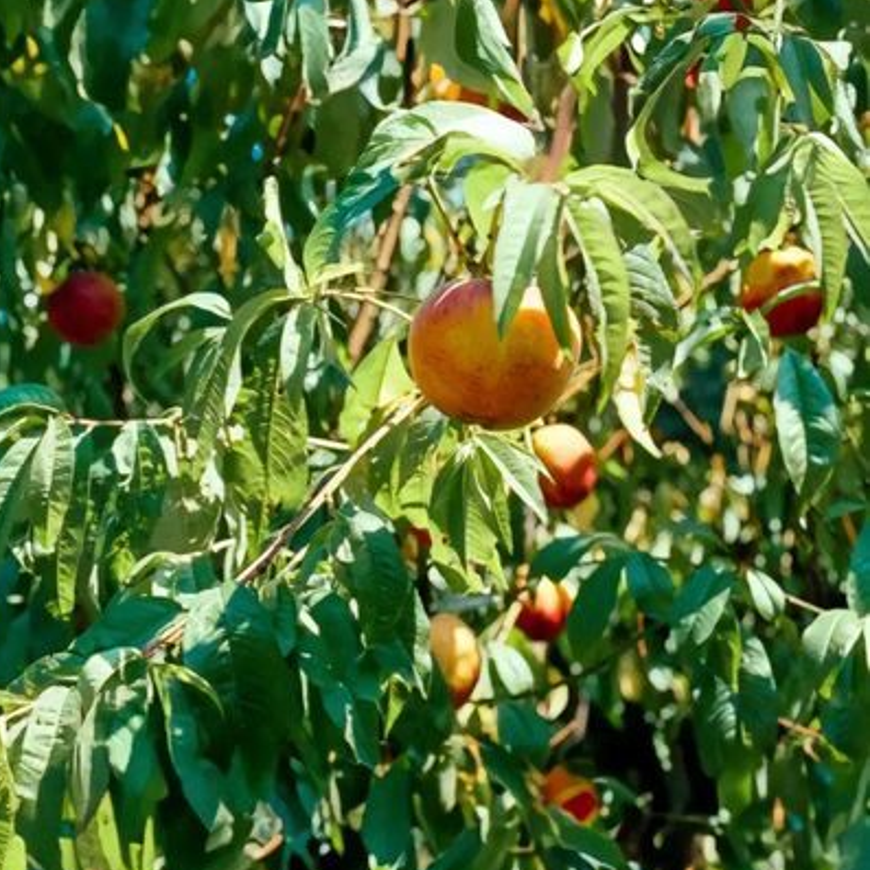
[request] will need to grip the ripe peach seen at <487, 358>, how wide is it
Use feet.
[reply] Around 0.2ft, I'd say.
